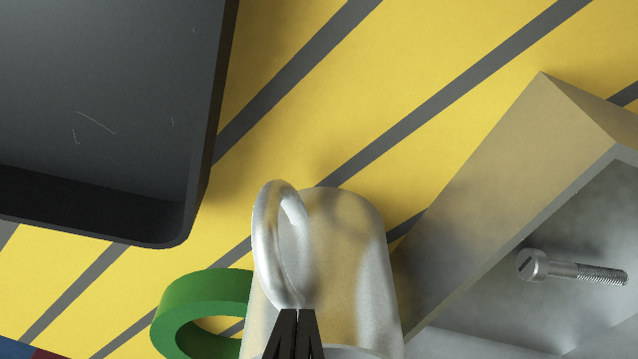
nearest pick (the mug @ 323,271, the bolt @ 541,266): The mug
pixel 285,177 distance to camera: 19.3cm
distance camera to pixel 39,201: 17.7cm
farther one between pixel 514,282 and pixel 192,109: Pixel 514,282
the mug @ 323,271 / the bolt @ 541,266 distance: 13.3cm
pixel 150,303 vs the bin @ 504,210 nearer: The bin @ 504,210
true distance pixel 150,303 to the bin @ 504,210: 24.3cm
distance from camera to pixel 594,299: 25.6cm
